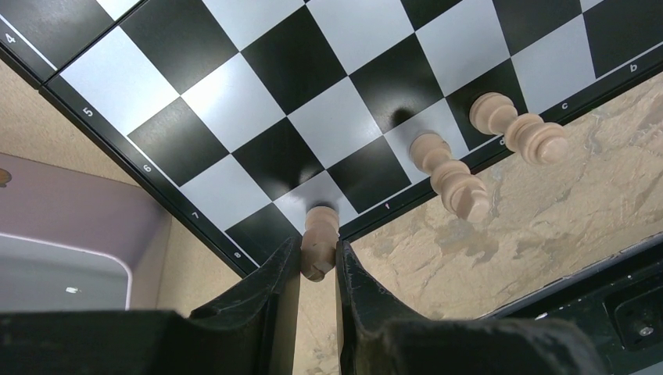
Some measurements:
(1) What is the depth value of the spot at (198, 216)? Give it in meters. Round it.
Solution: 0.17
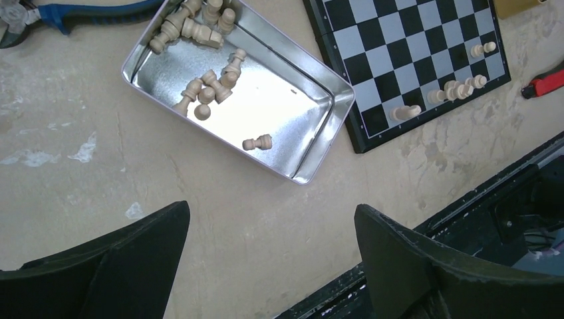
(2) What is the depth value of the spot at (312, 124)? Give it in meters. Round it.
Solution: 0.33
